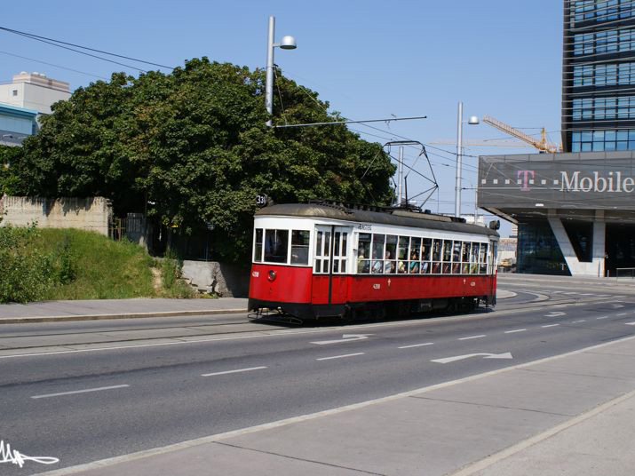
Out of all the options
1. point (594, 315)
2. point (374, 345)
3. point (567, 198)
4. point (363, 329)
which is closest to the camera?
point (374, 345)

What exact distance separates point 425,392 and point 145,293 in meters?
16.8

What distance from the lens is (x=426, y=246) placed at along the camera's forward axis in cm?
2457

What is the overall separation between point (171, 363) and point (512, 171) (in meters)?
68.8

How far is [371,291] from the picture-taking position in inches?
858

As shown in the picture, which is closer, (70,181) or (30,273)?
(30,273)

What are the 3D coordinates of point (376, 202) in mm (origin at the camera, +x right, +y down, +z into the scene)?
(2813, -1684, 35957)

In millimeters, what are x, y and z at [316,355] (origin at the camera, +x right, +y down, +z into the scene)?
(-17, 2322, 14781)

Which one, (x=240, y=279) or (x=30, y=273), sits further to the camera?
(x=240, y=279)

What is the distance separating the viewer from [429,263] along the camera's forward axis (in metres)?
24.8

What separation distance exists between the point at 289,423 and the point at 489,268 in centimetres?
2269

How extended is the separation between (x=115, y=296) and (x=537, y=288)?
38.8 meters

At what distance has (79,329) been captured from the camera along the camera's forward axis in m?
16.8

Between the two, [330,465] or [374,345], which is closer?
[330,465]

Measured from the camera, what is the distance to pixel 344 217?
66.9 ft

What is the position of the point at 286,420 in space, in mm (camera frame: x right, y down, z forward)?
(-345, 2025, 8310)

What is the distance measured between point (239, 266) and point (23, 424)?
2106 cm

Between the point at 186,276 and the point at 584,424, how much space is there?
21.2 meters

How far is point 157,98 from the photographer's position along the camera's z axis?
97.5ft

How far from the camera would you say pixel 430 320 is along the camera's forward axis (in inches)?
988

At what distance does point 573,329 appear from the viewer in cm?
2357

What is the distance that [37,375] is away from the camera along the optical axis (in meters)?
10.8

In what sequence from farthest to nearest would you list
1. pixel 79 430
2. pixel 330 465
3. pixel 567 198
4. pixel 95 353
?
pixel 567 198, pixel 95 353, pixel 79 430, pixel 330 465
